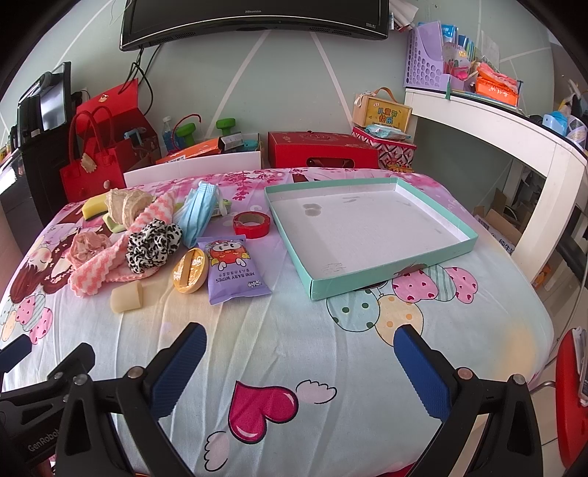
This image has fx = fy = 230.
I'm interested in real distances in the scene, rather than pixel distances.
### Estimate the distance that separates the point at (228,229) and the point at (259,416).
They're about 25.4 cm apart.

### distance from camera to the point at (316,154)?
Depth: 60.6 cm.

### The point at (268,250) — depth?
28.3 cm from the camera.

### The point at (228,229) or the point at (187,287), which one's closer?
That would be the point at (187,287).

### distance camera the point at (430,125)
It's roughly 81.8 cm from the lens.

